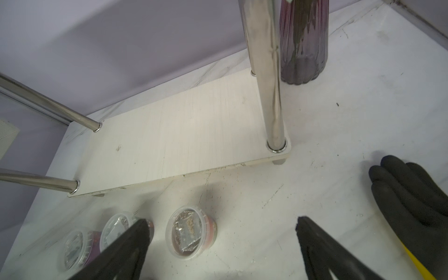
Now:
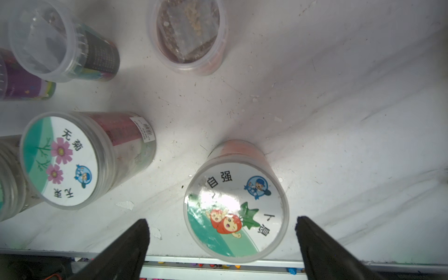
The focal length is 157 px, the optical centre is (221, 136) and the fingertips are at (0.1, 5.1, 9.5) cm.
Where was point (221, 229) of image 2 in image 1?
out of view
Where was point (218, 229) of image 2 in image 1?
out of view
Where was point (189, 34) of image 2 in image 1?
[187, 235]
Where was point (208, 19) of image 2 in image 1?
[197, 228]
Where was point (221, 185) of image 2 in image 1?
out of view
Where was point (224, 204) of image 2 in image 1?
out of view
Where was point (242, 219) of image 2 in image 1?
out of view
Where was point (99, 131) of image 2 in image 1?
out of view
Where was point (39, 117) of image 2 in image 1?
out of view
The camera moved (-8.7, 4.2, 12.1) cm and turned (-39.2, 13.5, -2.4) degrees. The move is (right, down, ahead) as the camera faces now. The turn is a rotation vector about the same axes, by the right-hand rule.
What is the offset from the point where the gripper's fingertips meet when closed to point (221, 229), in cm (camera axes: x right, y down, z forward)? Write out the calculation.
Match in image 1: out of view, so can't triangulate
Depth by eye ≈ 12.7 cm
Right of the camera ≈ 0.0 cm
Down from the camera ≈ 7.0 cm
From the fingertips = (right, down, depth) − fingertips = (0.0, 7.0, 12.7) − (0.1, 5.1, 9.5) = (-0.1, 1.9, 3.2) cm
Between the fingers? no
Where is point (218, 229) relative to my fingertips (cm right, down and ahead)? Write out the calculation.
Match in image 1: out of view, so can't triangulate
Depth by eye ≈ 12.7 cm
Right of the camera ≈ -0.2 cm
Down from the camera ≈ 7.0 cm
From the fingertips = (right, down, depth) − fingertips = (-0.2, 7.0, 12.7) − (0.1, 5.1, 9.5) = (-0.3, 1.9, 3.2) cm
Between the fingers? no
